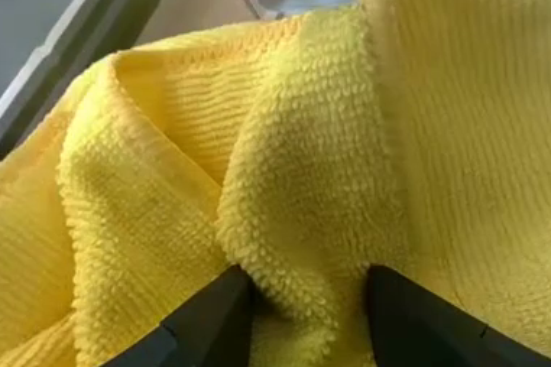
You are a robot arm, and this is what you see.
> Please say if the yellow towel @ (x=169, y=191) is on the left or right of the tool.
Left.
